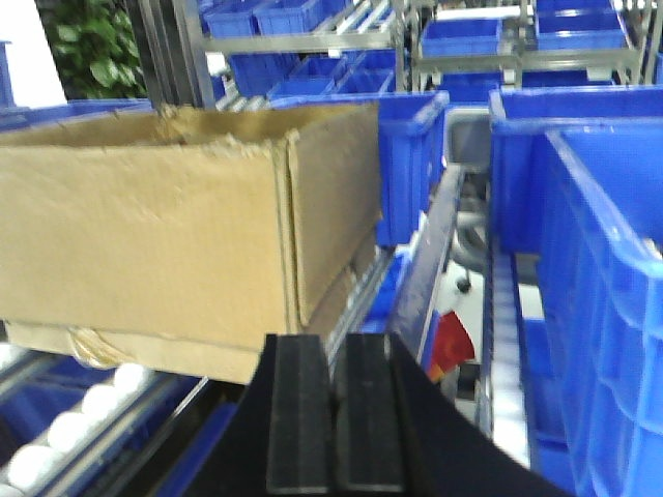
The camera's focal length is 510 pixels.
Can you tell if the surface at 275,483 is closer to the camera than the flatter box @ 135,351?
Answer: yes
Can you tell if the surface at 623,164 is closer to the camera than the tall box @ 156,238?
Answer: no
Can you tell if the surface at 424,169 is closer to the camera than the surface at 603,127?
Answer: no
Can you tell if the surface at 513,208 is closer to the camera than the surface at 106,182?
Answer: no
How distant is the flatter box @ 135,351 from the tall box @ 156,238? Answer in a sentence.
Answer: They're about 115 mm apart.
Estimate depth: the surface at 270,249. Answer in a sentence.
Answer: It's 360 mm away.
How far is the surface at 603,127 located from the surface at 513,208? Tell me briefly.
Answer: 137 mm or so.
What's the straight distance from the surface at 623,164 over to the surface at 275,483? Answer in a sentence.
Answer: The distance is about 602 mm.
